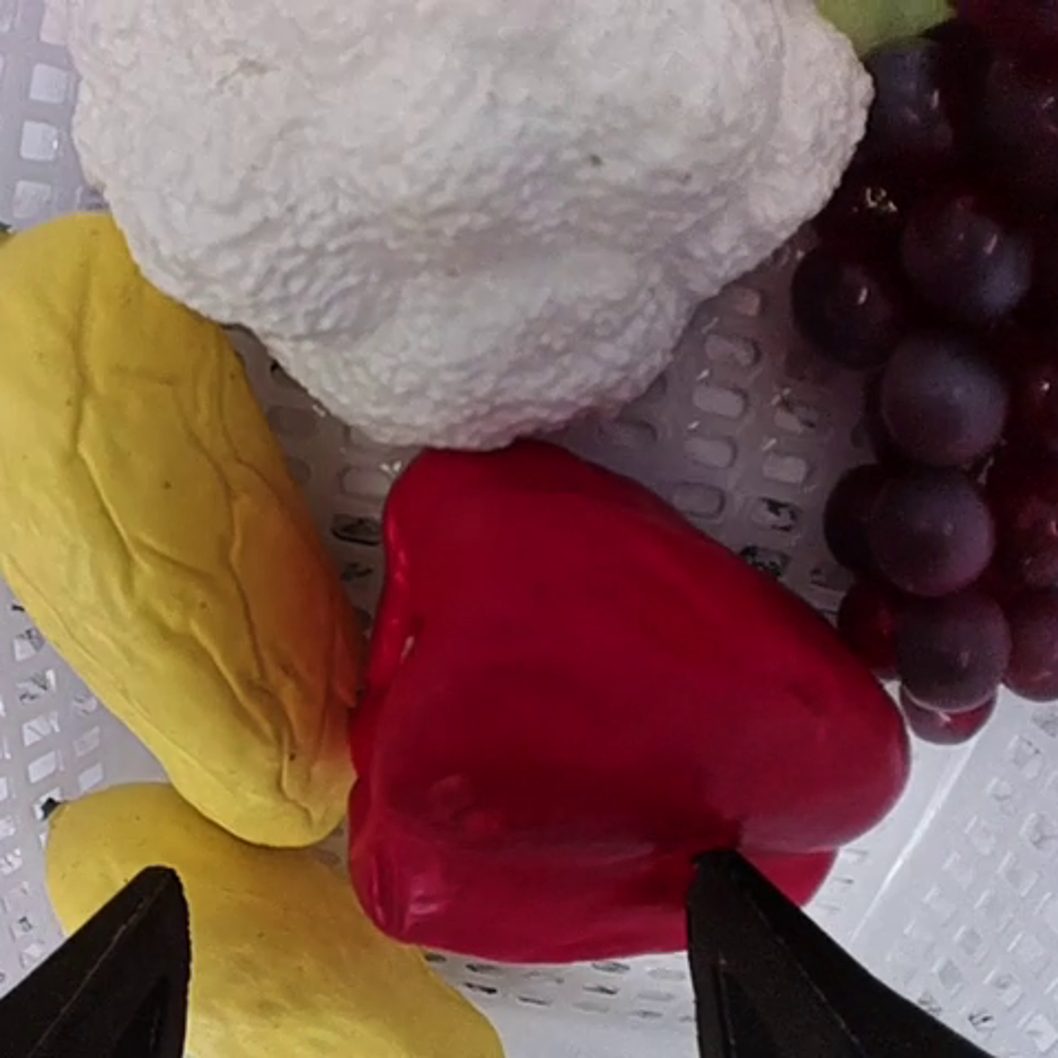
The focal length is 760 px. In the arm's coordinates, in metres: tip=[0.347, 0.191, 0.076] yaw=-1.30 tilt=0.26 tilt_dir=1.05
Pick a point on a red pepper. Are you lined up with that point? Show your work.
Red pepper: pixel (600, 704)
Going straight down, the gripper lands at: (437, 899)
Offset right in the picture ≈ 0.019 m
Offset up in the picture ≈ 0.029 m
Picture right, in the arm's axes = (cos(yaw), sin(yaw)) = (cos(-1.30), sin(-1.30)) = (0.267, -0.964)
Picture up, in the arm's axes = (-sin(yaw), cos(yaw)) = (0.964, 0.267)
Move = offset right * picture right + offset up * picture up = 0.019 * (0.267, -0.964) + 0.029 * (0.964, 0.267) = (0.033, -0.011) m
Goal = tip + move = (0.347, 0.191) + (0.033, -0.011) = (0.380, 0.180) m
Distance to move = sqrt(0.033^2 + (-0.011)^2) = 0.035 m
Lined up (within 0.02 m)? 0.035 >= 0.02, so no
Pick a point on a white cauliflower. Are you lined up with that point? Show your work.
White cauliflower: pixel (472, 210)
Going straight down, the gripper lands at: (437, 899)
Offset right in the picture ≈ 0.005 m
Offset up in the picture ≈ 0.085 m
Picture right, in the arm's axes = (cos(yaw), sin(yaw)) = (cos(-1.30), sin(-1.30)) = (0.267, -0.964)
Picture up, in the arm's axes = (-sin(yaw), cos(yaw)) = (0.964, 0.267)
Move = offset right * picture right + offset up * picture up = 0.005 * (0.267, -0.964) + 0.085 * (0.964, 0.267) = (0.083, 0.018) m
Goal = tip + move = (0.347, 0.191) + (0.083, 0.018) = (0.430, 0.209) m
Distance to move = sqrt(0.083^2 + 0.018^2) = 0.085 m
Lined up (within 0.02 m)? 0.085 >= 0.02, so no
